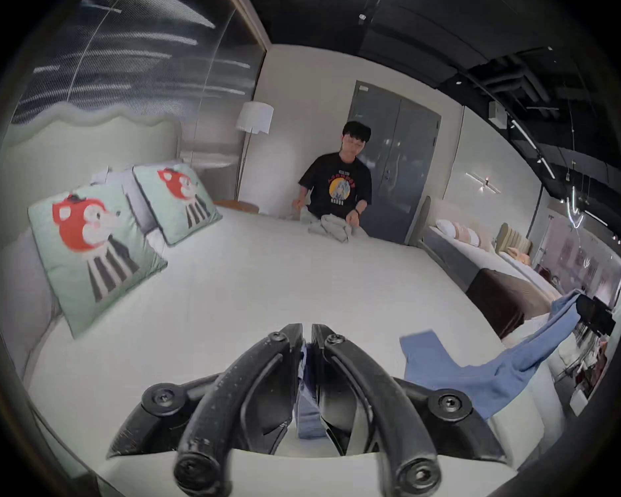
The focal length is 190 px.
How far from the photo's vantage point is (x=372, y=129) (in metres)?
2.238

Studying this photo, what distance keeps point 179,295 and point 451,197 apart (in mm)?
3629

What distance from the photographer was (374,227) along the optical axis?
2.887 m

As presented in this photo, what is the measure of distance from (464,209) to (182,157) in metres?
4.071

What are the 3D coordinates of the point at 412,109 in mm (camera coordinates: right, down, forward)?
(1520, -2083, 2029)

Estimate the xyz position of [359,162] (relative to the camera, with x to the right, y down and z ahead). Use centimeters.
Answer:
(37.6, -66.6, 132.2)

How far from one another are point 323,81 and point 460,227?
295.4 cm

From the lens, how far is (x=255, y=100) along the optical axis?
6.775ft

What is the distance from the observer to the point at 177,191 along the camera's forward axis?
0.701 meters

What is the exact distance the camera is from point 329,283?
2.227 ft

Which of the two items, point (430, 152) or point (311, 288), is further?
point (430, 152)

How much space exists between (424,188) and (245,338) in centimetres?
315.0

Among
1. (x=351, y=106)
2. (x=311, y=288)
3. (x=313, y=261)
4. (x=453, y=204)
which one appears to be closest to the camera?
(x=311, y=288)

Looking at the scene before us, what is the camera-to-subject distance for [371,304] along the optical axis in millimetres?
609

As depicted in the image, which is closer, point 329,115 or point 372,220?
point 329,115

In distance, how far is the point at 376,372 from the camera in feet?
0.202

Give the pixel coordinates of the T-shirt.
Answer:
[474,375]

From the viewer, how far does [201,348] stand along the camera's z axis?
335 millimetres
